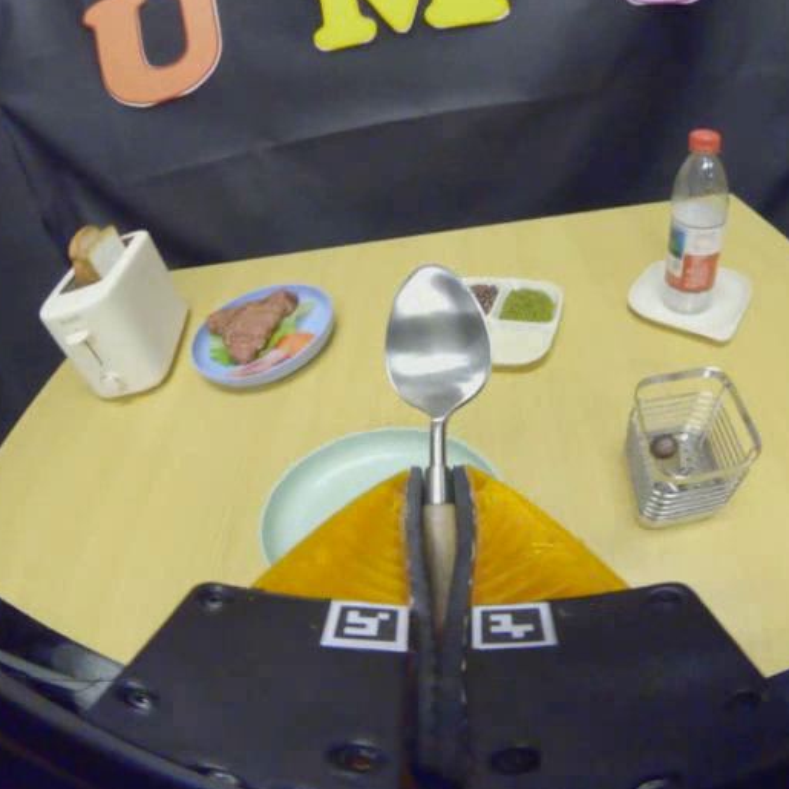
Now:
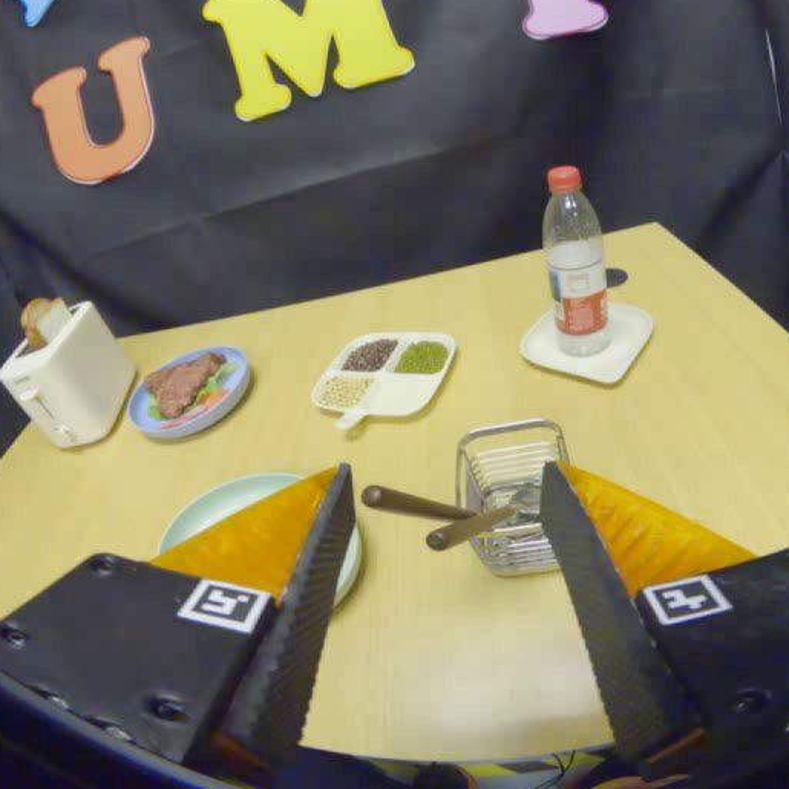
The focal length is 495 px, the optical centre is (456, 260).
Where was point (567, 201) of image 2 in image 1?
[704, 162]
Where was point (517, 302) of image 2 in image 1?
[614, 256]
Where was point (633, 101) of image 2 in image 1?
[714, 76]
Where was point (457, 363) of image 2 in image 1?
[564, 314]
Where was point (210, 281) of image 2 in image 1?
[266, 217]
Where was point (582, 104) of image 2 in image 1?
[666, 73]
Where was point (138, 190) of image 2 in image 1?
[195, 116]
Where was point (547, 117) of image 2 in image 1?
[633, 80]
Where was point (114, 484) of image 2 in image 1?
[176, 441]
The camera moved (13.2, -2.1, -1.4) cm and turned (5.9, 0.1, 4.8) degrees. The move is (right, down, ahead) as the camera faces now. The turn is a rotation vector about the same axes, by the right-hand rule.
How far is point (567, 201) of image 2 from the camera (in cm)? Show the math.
Match in image 1: (704, 162)
Lens distortion: too large to triangulate
Depth ≈ 46.3 cm
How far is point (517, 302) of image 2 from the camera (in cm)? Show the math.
Match in image 1: (614, 256)
Lens distortion: small
Corrected for the turn = (614, 256) rotated by (-5.9, -0.1, -4.8) degrees = (615, 294)
Parallax in x = 615 − 517 = 98 px
Pixels from centre = 615 − 456 = 159 px
Depth = (focal length × move right − pixels from centre × move ahead) / parallax = (495 × 13.2 − 159 × (-1.4)) / 98 = (6534 − (-222.6)) / 98 = 6756.6 / 98 = 68.9 cm
